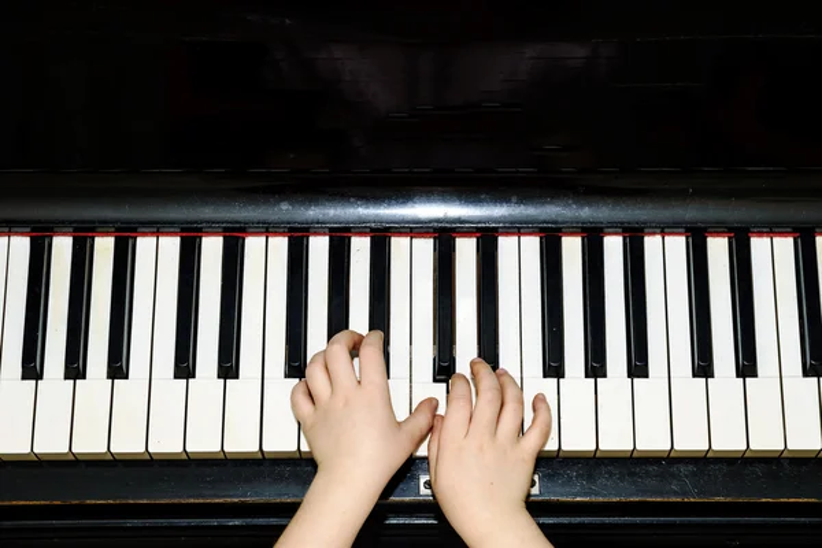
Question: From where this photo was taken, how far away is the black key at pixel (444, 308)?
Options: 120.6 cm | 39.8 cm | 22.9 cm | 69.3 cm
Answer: 69.3 cm

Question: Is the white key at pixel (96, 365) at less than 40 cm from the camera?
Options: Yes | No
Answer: No

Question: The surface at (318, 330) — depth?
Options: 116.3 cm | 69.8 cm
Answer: 69.8 cm

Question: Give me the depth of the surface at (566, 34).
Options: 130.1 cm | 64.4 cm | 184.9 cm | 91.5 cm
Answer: 64.4 cm

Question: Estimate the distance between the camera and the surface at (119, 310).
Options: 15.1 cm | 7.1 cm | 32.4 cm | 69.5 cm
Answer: 69.5 cm

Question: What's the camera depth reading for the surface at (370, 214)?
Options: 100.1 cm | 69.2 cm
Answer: 69.2 cm

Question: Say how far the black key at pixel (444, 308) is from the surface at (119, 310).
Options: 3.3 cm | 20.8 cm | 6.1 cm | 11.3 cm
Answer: 20.8 cm

